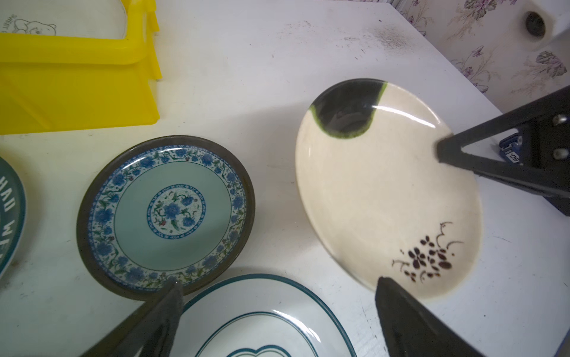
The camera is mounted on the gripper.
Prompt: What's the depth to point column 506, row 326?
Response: The distance from the camera to point column 506, row 326 is 9.1 in.

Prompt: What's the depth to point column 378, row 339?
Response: The distance from the camera to point column 378, row 339 is 7.7 in.

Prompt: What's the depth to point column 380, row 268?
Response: The distance from the camera to point column 380, row 268 is 5.1 in.

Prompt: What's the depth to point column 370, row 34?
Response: The distance from the camera to point column 370, row 34 is 19.1 in.

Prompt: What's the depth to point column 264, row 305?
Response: The distance from the camera to point column 264, row 305 is 7.0 in.

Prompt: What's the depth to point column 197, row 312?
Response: The distance from the camera to point column 197, row 312 is 6.3 in.

